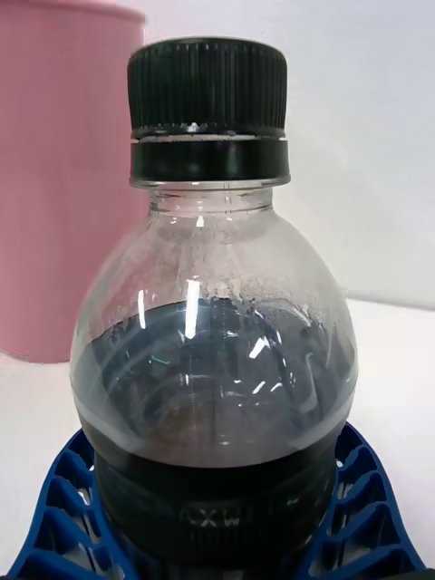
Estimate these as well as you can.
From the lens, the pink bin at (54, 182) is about 8.0in away.
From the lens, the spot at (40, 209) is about 8.2in away.
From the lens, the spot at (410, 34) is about 9.7in away.
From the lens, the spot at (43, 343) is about 10.1in away.
